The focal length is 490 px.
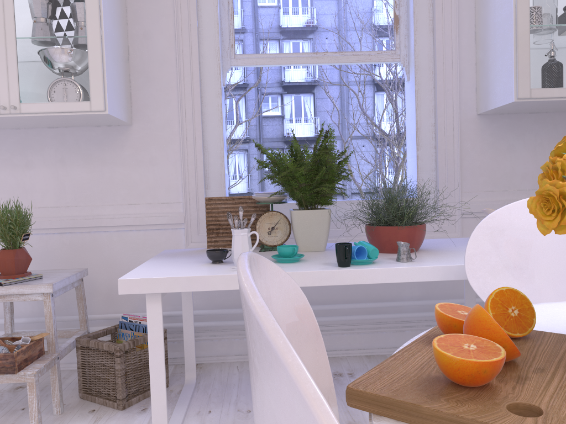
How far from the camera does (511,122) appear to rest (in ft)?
8.49

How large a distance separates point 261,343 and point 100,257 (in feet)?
8.16

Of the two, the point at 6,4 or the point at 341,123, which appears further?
the point at 341,123

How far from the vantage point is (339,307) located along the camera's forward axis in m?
2.53

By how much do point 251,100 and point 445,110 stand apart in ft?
11.7

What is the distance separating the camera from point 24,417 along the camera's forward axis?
77.6 inches

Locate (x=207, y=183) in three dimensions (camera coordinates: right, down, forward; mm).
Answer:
(-397, -153, 2578)

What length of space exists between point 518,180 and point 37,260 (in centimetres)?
256

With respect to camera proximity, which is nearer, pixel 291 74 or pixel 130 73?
pixel 130 73

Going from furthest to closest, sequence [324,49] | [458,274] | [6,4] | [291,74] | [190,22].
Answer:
[291,74], [324,49], [190,22], [6,4], [458,274]

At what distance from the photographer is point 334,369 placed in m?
2.37

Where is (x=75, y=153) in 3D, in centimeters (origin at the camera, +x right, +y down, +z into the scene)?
(-106, -30, 251)

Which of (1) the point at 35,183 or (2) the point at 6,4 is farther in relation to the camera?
(1) the point at 35,183

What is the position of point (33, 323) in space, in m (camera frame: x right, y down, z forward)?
(-1.30, 0.58, 2.54)

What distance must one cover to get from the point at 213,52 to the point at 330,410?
2.55 m

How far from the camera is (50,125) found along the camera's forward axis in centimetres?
243

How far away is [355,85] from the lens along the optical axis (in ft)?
19.3

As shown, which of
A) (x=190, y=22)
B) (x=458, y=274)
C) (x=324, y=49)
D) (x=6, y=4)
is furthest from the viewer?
(x=324, y=49)

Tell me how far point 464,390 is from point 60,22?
85.6 inches

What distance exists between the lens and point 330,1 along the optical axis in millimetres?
2667

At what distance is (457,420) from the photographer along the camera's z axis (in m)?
0.49

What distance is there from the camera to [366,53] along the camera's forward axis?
8.79 ft

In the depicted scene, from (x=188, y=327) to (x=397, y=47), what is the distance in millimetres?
1834
